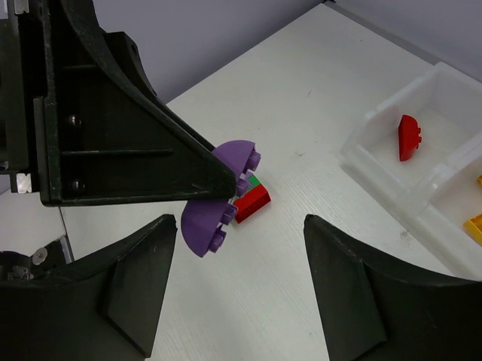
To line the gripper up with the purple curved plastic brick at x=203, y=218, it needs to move 1.7 cm left.
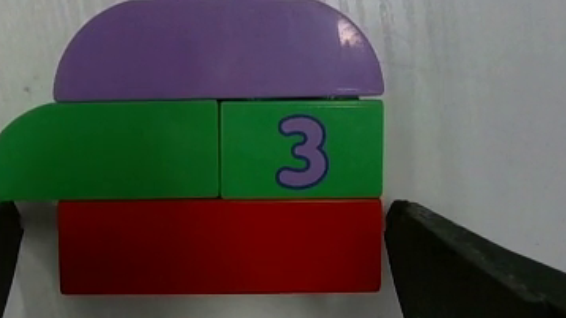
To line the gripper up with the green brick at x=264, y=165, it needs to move 1.3 cm right.
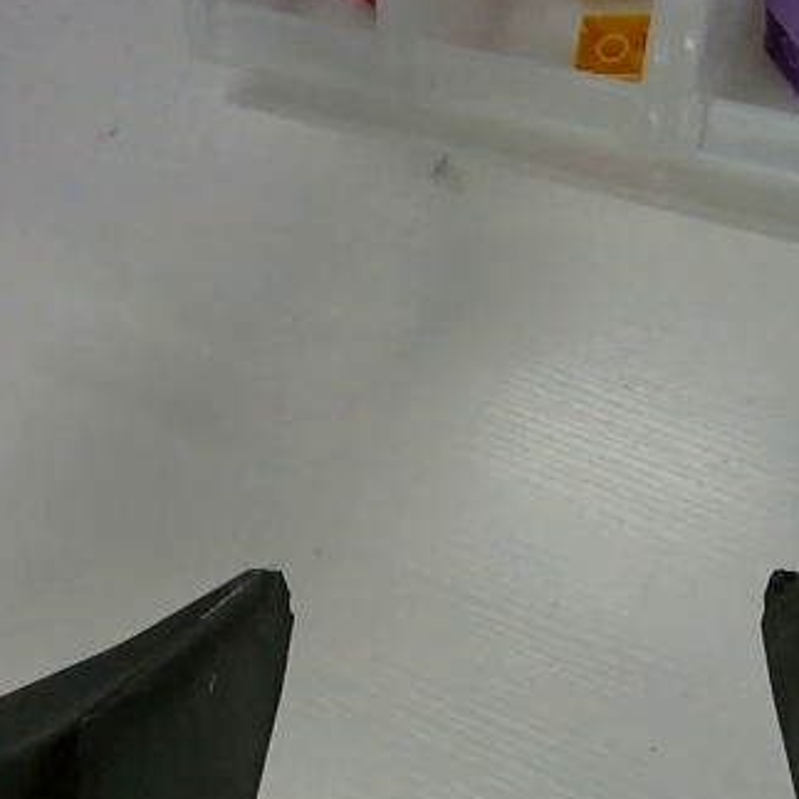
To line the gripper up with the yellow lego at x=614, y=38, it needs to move 3.7 cm right.
